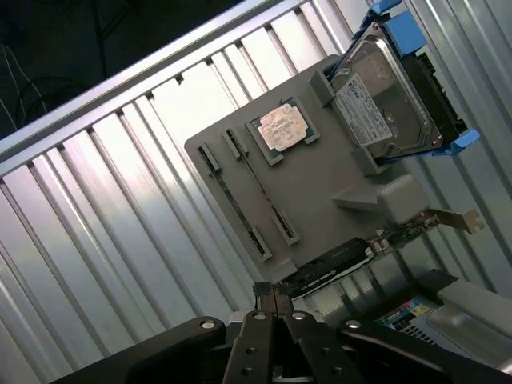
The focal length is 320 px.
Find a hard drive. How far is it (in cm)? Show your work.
Pixel: (395, 108)
Opposite edges: (355, 41), (421, 151)
Size in pixels = √((421 - 355)² + (151 - 41)²) = 128 px
Actual size ≈ 10.2 cm
Distance = focal length × actual size / size in pixels = 320 × 10.2 / 128 = 25.5 cm
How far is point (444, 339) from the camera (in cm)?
27.8
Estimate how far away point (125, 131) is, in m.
0.36
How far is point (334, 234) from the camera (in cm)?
36.2
